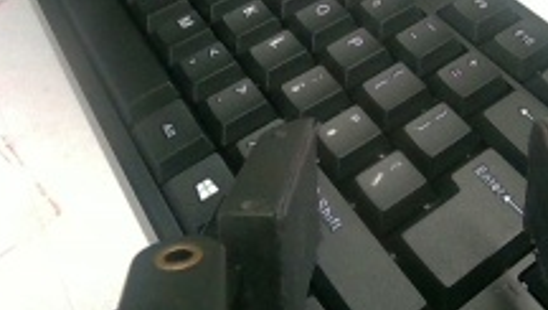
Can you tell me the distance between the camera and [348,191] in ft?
0.456

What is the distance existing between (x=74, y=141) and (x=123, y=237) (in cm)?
4.2

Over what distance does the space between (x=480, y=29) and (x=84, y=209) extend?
0.422ft

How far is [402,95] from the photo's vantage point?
0.483ft

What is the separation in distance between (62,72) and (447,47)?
13.6 cm

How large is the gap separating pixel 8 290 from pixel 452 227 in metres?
0.119

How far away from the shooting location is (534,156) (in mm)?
89

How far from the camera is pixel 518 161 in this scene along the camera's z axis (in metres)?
0.131

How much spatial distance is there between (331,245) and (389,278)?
16mm

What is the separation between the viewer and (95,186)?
178mm

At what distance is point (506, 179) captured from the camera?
0.418 feet

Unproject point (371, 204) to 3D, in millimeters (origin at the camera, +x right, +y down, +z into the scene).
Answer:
(24, 12, 132)

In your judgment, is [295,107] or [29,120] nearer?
[295,107]

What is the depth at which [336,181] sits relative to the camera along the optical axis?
0.141 metres

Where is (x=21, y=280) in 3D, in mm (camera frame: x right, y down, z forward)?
(-66, 34, 164)

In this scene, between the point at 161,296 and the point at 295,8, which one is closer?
the point at 161,296

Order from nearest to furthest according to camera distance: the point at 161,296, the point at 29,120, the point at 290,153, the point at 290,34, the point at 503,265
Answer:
the point at 161,296 → the point at 290,153 → the point at 503,265 → the point at 290,34 → the point at 29,120

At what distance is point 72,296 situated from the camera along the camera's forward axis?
159mm

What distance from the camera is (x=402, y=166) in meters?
0.136

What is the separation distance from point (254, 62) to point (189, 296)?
111 millimetres

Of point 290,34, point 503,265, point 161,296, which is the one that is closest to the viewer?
point 161,296

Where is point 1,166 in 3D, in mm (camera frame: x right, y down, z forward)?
(-83, 3, 190)
